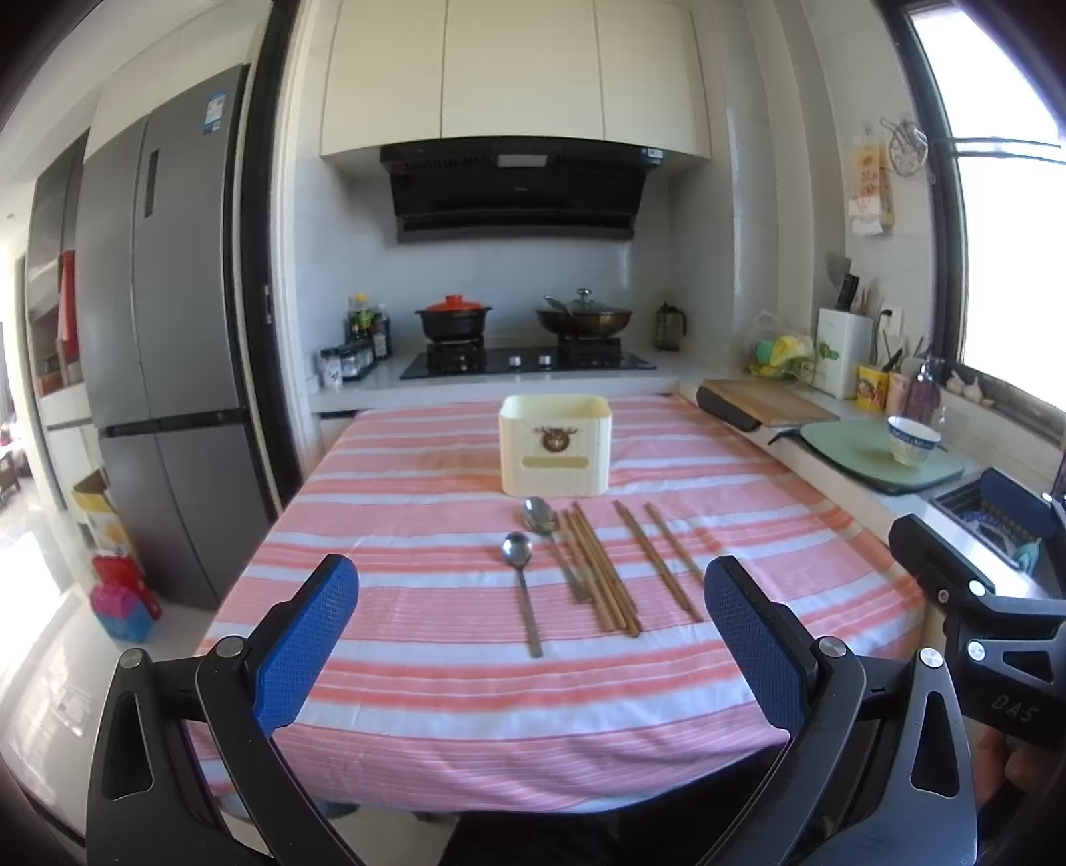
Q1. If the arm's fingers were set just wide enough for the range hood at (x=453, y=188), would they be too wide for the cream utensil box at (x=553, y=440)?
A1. yes

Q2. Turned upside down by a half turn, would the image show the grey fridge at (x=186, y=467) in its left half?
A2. no

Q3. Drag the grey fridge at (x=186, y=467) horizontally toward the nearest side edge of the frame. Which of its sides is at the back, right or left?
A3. right

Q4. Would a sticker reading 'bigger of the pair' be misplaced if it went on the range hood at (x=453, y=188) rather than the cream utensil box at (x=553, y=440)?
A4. no

